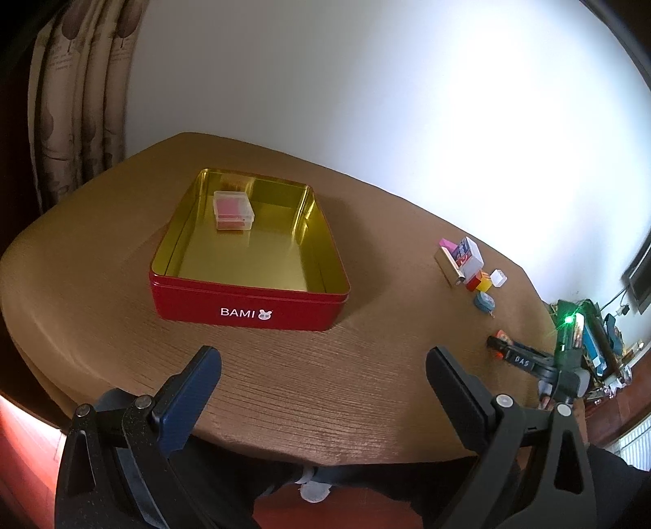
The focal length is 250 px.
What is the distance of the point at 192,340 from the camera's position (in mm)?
205

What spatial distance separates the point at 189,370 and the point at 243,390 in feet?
0.431

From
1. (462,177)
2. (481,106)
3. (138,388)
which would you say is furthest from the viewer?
(462,177)

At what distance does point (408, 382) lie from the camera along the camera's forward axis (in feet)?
0.816

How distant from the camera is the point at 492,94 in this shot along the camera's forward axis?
352 millimetres

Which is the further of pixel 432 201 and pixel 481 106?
pixel 432 201

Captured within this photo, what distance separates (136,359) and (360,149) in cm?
53.9

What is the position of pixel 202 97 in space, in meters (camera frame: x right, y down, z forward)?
(-0.268, -0.389, 0.400)

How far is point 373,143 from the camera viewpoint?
1.592 ft

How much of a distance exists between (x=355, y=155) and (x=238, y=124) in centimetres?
27.2

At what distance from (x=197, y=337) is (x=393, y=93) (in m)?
0.541

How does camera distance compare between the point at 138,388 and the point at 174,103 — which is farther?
the point at 174,103

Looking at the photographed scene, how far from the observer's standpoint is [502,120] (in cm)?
38.7

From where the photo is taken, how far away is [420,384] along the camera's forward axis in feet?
0.820

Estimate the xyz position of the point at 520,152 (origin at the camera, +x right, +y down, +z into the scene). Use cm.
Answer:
(48.8, -30.4, 42.7)

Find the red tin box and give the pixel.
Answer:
(248,309)

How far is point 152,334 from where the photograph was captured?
7.51 inches

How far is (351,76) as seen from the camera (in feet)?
1.270
